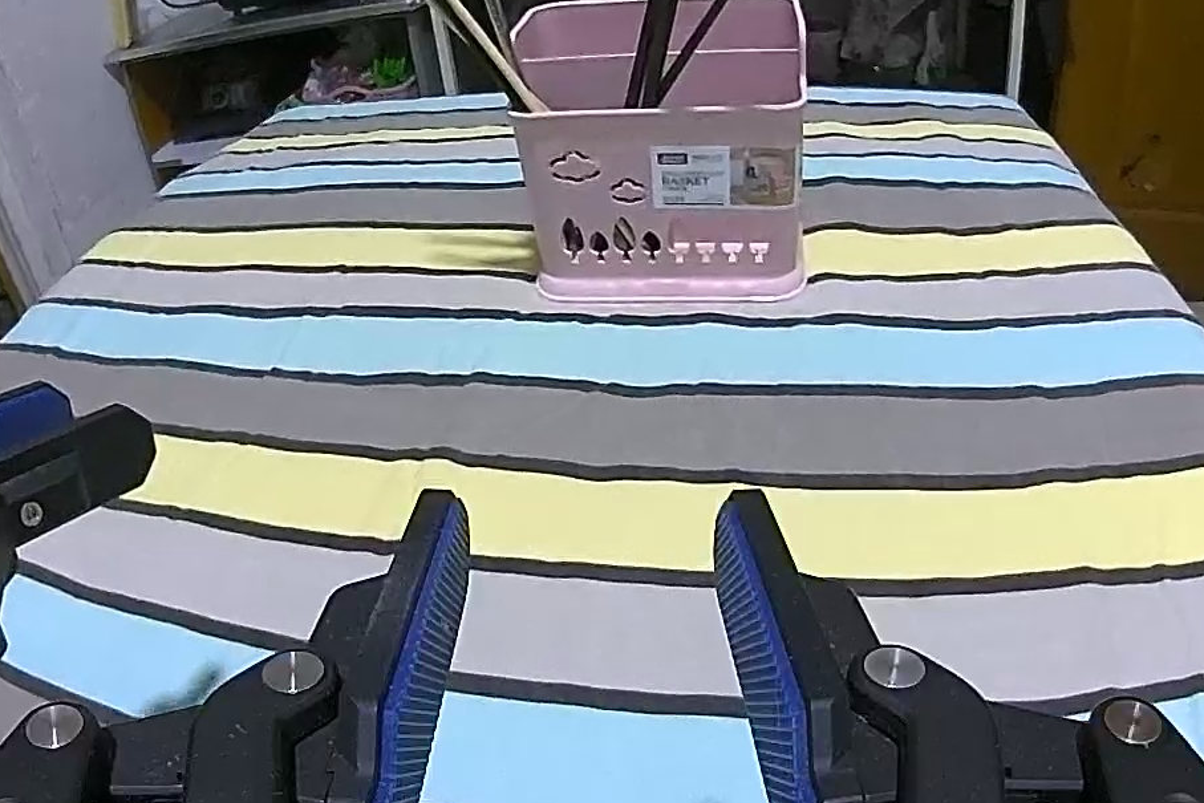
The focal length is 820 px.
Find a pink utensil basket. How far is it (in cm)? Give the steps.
Location: (675, 202)
Opposite edges: (520, 149), (802, 145)
Apparent size = sqrt((802 - 520)^2 + (149 - 145)^2) = 282 px
True size ≈ 13.8 cm
Depth = focal length * true size / apparent size = 820 * 13.8 / 282 = 40.1 cm
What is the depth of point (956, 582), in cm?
25.6
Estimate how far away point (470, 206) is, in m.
0.54
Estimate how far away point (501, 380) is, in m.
0.38
